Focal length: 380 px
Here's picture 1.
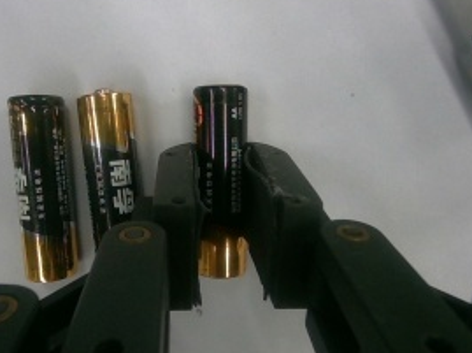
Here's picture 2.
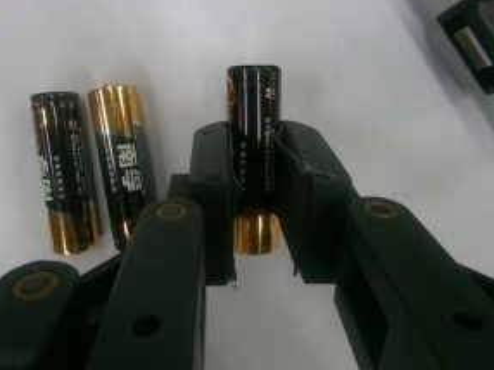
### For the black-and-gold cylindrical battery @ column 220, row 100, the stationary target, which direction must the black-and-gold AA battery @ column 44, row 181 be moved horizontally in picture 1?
Right

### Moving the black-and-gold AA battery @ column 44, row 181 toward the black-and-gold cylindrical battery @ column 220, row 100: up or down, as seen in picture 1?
Up

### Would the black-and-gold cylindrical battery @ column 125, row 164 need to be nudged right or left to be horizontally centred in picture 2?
Right

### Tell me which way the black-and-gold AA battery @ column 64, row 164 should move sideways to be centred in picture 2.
Right

